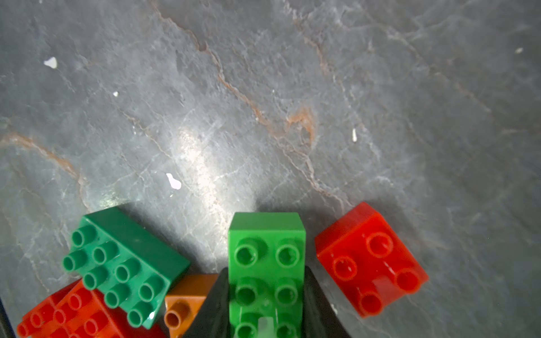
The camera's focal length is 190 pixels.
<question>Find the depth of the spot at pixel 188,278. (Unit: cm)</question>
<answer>~11.3 cm.</answer>
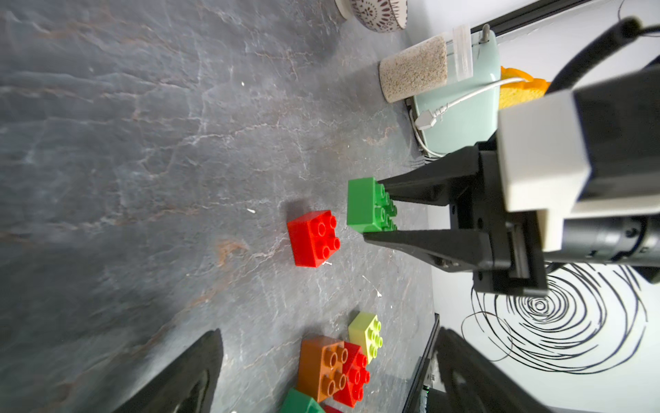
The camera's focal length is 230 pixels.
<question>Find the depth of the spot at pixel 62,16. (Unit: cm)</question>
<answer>~7.8 cm.</answer>
